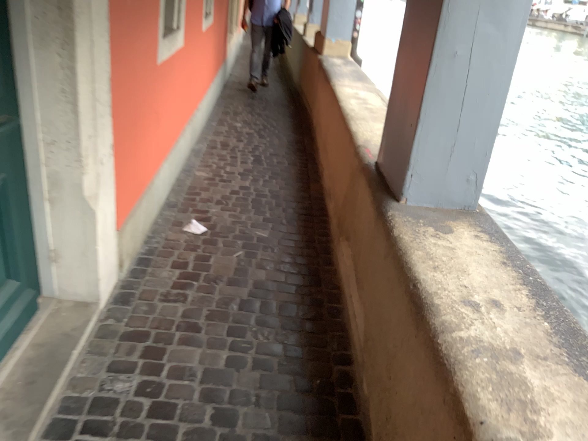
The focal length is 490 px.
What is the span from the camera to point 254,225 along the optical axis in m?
3.06

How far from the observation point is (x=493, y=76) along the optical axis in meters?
1.68

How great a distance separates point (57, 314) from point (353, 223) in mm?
1383

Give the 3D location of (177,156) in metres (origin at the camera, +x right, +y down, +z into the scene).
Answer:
(-0.79, -0.46, 3.46)

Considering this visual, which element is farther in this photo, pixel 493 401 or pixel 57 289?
pixel 57 289

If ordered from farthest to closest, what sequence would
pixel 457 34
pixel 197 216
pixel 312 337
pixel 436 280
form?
pixel 197 216, pixel 312 337, pixel 457 34, pixel 436 280

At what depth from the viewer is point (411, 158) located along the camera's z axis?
180 centimetres

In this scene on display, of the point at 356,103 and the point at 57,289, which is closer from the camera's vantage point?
the point at 57,289

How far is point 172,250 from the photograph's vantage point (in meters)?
2.64

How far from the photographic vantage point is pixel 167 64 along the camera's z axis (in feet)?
9.35

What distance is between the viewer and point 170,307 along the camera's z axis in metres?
2.17

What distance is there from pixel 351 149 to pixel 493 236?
1.22 metres

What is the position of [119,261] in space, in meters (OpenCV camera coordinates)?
(-0.77, 0.19, 2.22)

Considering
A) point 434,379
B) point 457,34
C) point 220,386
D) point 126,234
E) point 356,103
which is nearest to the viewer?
point 434,379

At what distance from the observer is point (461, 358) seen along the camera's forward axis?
3.62ft

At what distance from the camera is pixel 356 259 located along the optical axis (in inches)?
90.3

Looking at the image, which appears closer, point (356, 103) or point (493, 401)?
point (493, 401)

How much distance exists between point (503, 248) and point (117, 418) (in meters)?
1.39

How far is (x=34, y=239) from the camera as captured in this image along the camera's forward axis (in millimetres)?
1860

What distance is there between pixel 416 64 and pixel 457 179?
0.45 m

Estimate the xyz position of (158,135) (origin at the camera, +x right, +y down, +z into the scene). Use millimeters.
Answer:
(-732, -478, 2754)

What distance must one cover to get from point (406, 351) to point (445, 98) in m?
0.89

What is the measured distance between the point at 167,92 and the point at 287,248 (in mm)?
1169
